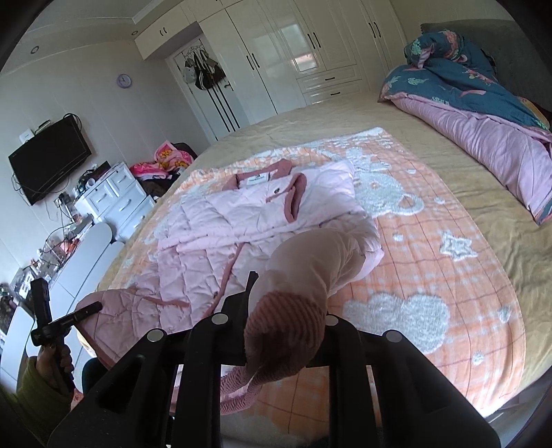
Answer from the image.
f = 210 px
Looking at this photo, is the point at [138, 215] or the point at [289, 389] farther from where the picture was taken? point at [138, 215]
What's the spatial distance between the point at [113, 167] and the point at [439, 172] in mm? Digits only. 2031
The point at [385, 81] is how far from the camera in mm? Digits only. 921
